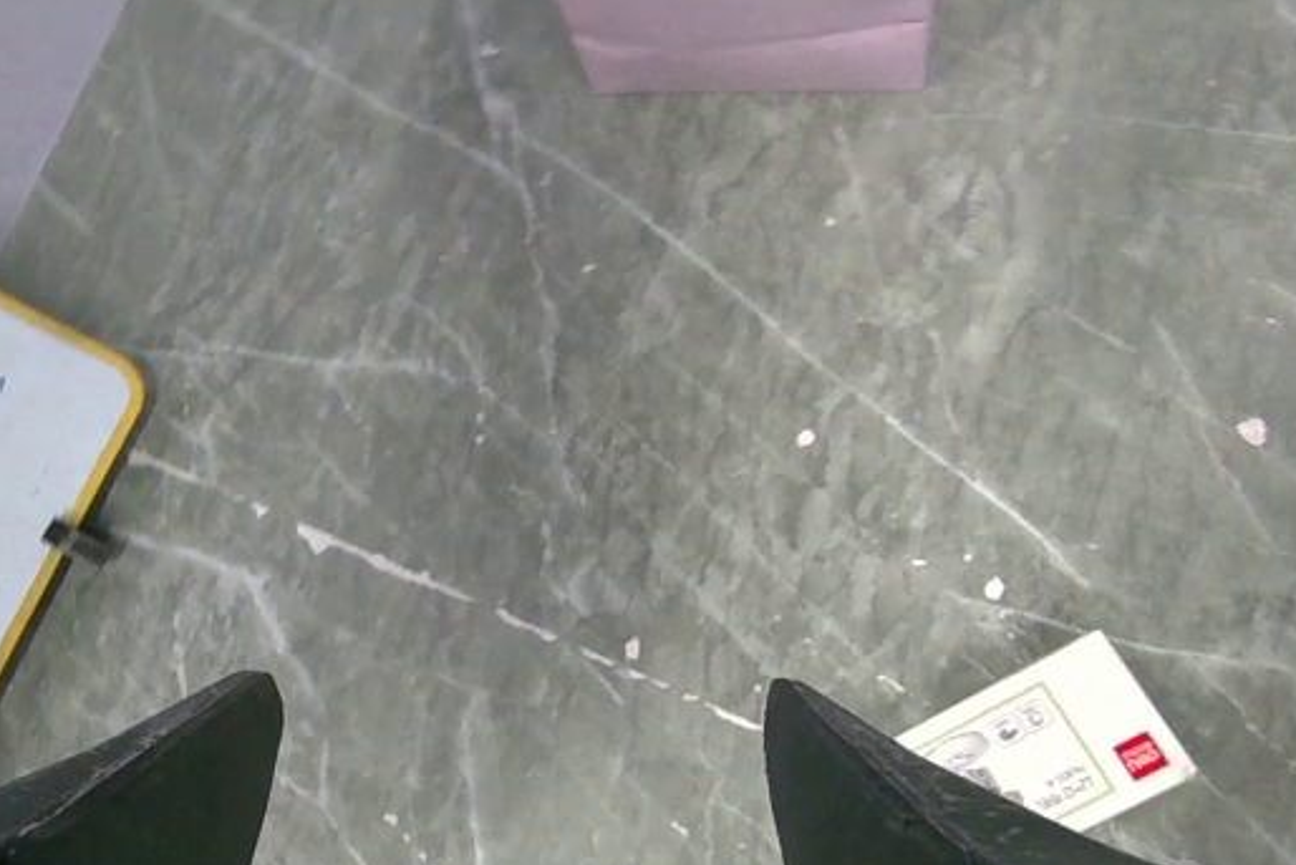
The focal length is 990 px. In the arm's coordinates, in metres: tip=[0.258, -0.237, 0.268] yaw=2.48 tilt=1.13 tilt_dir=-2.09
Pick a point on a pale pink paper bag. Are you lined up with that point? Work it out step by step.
Pale pink paper bag: pixel (651, 31)
Spot straight below the gripper: (760, 777)
Gap right in the picture ≈ -0.026 m
Gap up in the picture ≈ 0.310 m
Picture right, in the arm's axes = (cos(yaw), sin(yaw)) = (cos(2.48), sin(2.48)) = (-0.789, 0.614)
Picture up, in the arm's axes = (-sin(yaw), cos(yaw)) = (-0.614, -0.789)
Move = gap right * picture right + gap up * picture up = -0.026 * (-0.789, 0.614) + 0.310 * (-0.614, -0.789) = (-0.170, -0.261) m
New position = tip + move = (0.258, -0.237) + (-0.170, -0.261) = (0.088, -0.498) m
Distance to move = sqrt((-0.170)^2 + (-0.261)^2) = 0.311 m
Lined up (within 0.02 m)? 0.311 >= 0.02, so no
